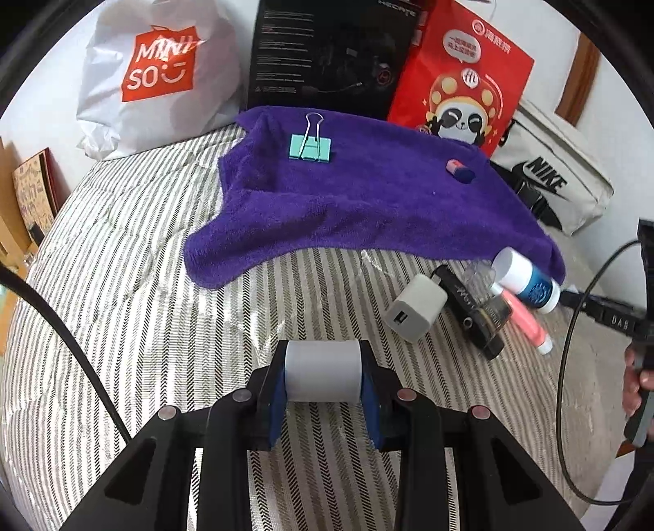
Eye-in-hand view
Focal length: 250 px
Looking at this photo, is point [422, 78] or point [524, 169] farther from where the picture was taken?
point [524, 169]

Find out if point [286, 415] is farther than 5 cm from the camera
(Y/N)
Y

Which sits in front relative to the camera, point [406, 134] or point [290, 474]?
point [290, 474]

